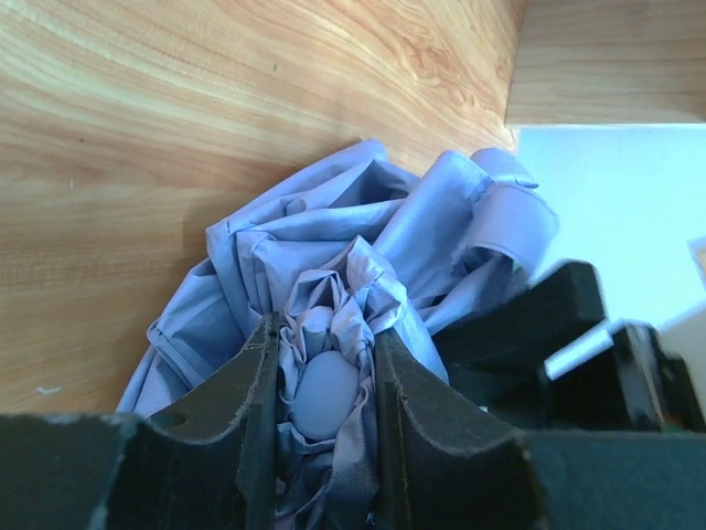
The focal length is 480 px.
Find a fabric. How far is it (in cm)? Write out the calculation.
Position in the image: (367, 251)
Edges: (220, 223), (446, 376)
Apparent size = √((446 - 220)² + (376 - 223)²) = 273 px
Actual size ≈ 9.7 cm
Depth = focal length · actual size / apparent size = 480 · 9.7 / 273 = 17.1 cm
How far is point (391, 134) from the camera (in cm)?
30.2
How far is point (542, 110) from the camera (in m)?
0.563
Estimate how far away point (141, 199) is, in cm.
14.9
